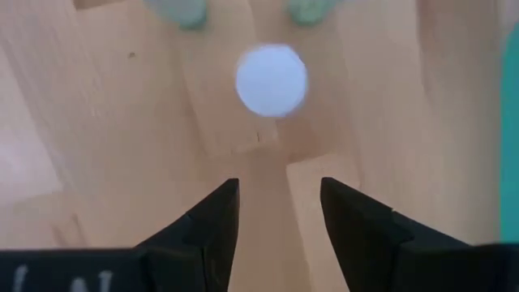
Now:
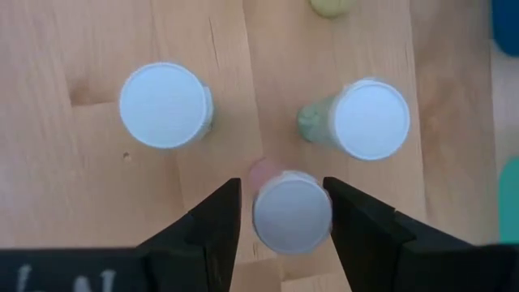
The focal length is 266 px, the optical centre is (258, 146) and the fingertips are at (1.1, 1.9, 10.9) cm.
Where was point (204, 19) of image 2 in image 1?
out of view
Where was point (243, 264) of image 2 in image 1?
[249, 152]
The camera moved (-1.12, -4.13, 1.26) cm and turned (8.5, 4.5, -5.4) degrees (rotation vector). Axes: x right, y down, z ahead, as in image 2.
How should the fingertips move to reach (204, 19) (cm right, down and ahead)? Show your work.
Match in image 1: out of view, so can't triangulate
Depth by eye ≈ 13.6 cm
Right of the camera = (x - centre x) × depth / focal length = (204 - 258) × 13.6 / 266 = -2.8 cm
Down from the camera = (y - centre y) × depth / focal length = (19 - 146) × 13.6 / 266 = -6.5 cm
From the fingertips = (right, down, depth) - fingertips = (-2.8, -6.5, 13.6) - (1.1, 1.9, 10.9) = (-3.9, -8.4, 2.7) cm
Would closing now pinch that exact spot? no
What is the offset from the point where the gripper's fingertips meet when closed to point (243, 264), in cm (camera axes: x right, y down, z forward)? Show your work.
Match in image 1: (249, 152)
Lens distortion: small
With the camera's turn undone = (249, 152) rotated by (-8.5, -4.5, 5.4) degrees = (225, 190)
Parallax in y = 190 - 264 = -74 px
Pixels from centre = 190 - 146 = 44 px
Depth = (focal length × move down - pixels from centre × move ahead) / parallax = (266 × (-4.13) - 44 × 1.26) / (-74) = (-1098.58 - 55.44) / (-74) = -1154.02 / (-74) = 15.6 cm
Right of the camera = (x - centre x) × depth / focal length = (243 - 258) × 15.6 / 266 = -0.9 cm
Down from the camera = (y - centre y) × depth / focal length = (264 - 146) × 15.6 / 266 = 6.9 cm
From the fingertips = (right, down, depth) - fingertips = (-0.9, 6.9, 15.6) - (1.1, 1.9, 10.9) = (-2.0, 5.0, 4.7) cm
Would closing now pinch that exact spot? no
